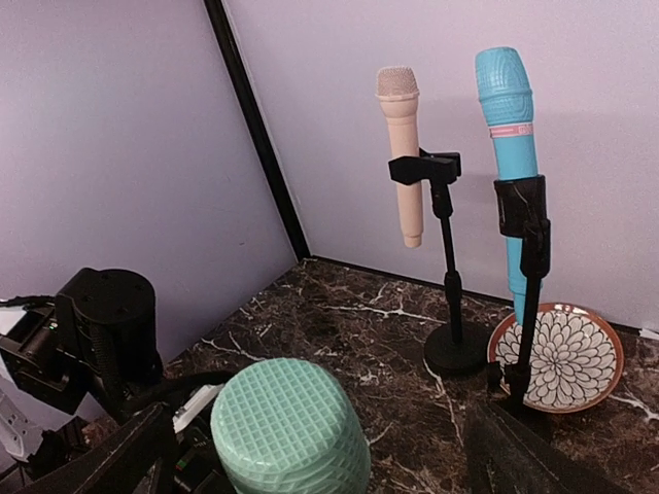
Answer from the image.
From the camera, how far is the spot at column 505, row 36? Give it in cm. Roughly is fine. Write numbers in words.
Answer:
thirty-seven centimetres
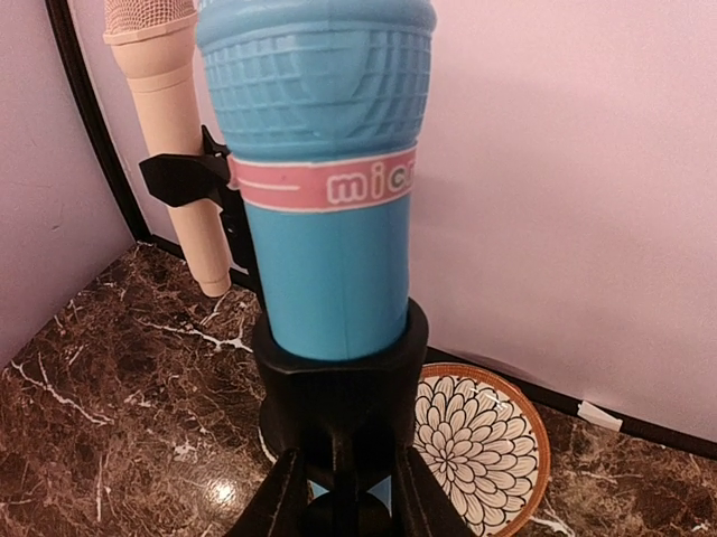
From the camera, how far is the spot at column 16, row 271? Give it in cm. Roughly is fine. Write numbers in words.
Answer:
fifty centimetres
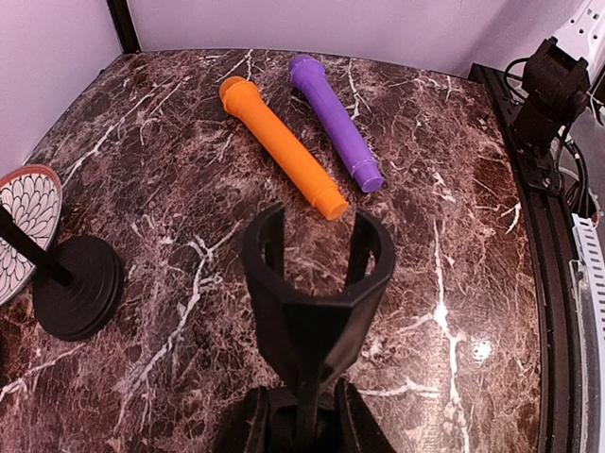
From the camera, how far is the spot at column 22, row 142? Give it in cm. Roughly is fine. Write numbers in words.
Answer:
thirty-nine centimetres
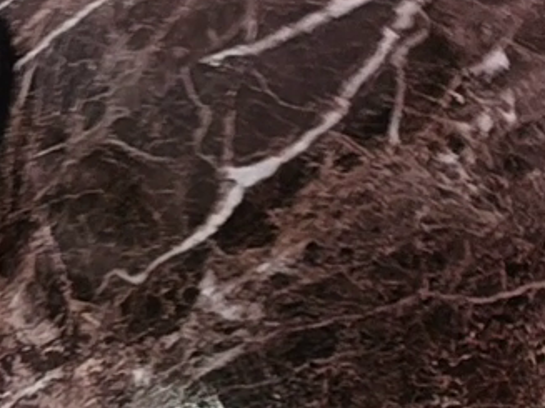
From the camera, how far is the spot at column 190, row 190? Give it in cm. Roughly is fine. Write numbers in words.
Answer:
twenty centimetres
